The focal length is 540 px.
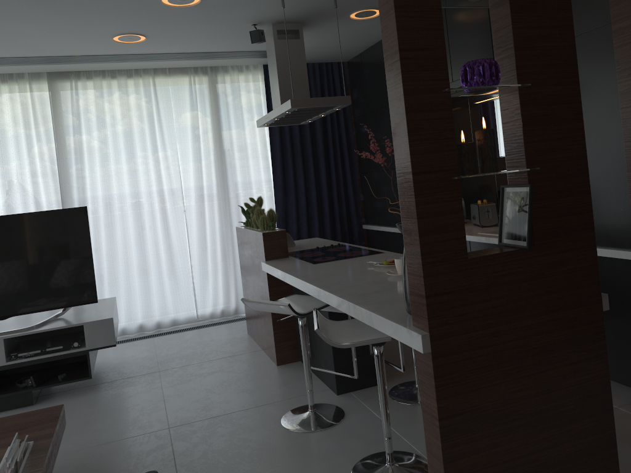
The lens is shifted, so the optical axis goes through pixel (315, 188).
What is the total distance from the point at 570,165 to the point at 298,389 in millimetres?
2231

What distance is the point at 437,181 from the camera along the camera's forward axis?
5.86ft

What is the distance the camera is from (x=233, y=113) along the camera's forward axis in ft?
18.5

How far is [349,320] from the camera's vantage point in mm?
2516

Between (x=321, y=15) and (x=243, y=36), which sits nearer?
(x=321, y=15)

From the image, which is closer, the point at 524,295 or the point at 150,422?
the point at 524,295

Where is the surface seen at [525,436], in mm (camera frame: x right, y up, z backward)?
(723, -856, -1875)

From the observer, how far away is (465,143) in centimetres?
186

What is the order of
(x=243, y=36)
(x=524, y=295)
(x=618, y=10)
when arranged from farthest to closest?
(x=243, y=36)
(x=618, y=10)
(x=524, y=295)

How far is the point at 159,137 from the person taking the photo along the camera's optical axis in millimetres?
5379

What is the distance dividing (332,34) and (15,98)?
2.96 metres

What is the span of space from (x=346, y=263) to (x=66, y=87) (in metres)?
3.38

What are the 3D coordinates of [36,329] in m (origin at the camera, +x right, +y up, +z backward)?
(-1.87, -0.95, -3.64)

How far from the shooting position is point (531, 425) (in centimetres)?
188

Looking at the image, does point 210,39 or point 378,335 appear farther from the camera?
point 210,39

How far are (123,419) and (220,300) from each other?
2318mm

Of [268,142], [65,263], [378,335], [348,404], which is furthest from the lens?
[268,142]

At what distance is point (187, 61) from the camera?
203 inches

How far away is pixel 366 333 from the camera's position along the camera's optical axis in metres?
2.27

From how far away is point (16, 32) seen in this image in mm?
3816

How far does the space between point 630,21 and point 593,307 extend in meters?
1.37

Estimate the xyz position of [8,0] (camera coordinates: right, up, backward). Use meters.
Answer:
(-1.82, 1.11, -3.23)

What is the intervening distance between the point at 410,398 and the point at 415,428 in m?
0.33
